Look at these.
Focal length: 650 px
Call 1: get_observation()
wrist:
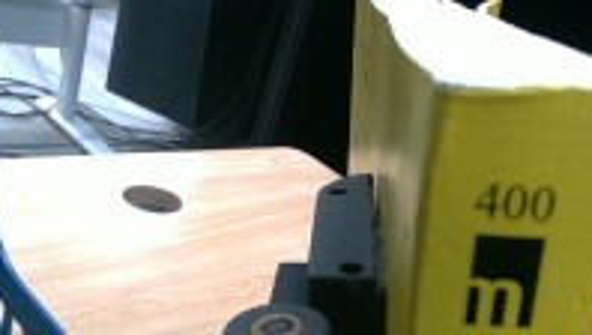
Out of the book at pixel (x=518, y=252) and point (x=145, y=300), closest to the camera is the book at pixel (x=518, y=252).
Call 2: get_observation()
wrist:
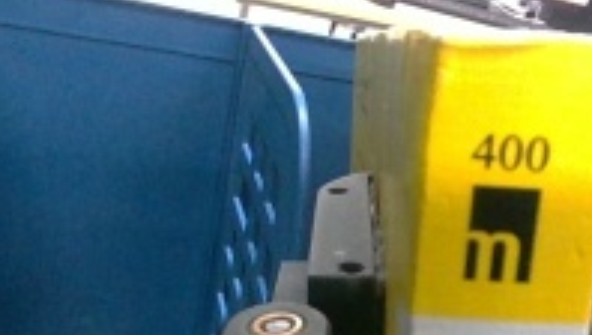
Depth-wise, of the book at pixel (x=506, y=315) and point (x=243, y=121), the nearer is the book at pixel (x=506, y=315).
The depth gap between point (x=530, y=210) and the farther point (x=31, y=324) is 17.5 centimetres.
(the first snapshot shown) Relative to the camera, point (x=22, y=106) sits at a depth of 216.0 centimetres.
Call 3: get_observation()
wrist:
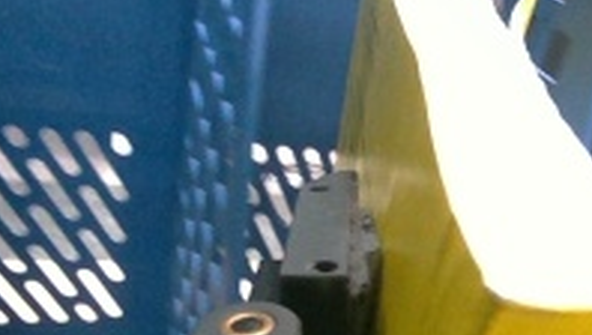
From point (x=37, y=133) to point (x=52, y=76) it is 2.1 centimetres.
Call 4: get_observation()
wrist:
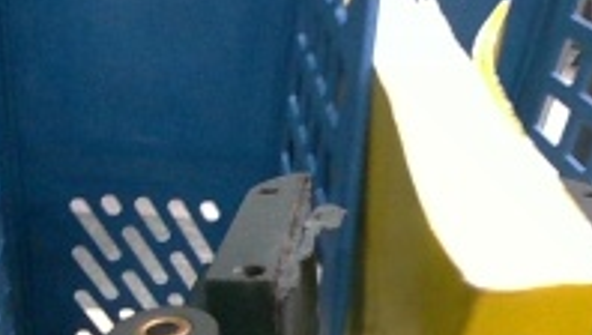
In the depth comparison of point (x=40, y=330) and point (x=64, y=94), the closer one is point (x=64, y=94).
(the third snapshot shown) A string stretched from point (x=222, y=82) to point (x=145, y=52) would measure 7.1 centimetres.
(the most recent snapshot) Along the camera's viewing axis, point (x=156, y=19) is 20.3 centimetres out.
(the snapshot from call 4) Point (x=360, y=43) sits 10.6 centimetres from the camera.
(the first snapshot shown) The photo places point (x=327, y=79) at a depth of 174.2 centimetres.
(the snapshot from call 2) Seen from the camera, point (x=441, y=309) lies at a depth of 6.2 centimetres.
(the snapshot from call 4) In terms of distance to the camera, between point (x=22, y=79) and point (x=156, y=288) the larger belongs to point (x=156, y=288).
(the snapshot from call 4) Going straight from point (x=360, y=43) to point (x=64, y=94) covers 13.1 centimetres.
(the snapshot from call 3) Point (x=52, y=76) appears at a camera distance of 22.4 centimetres.
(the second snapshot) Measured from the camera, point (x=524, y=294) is 6.1 centimetres away.
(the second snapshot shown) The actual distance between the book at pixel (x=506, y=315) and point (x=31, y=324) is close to 21.0 centimetres.
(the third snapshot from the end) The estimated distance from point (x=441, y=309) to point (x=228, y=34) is 16.0 centimetres.
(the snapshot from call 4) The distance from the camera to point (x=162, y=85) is 21.2 centimetres.
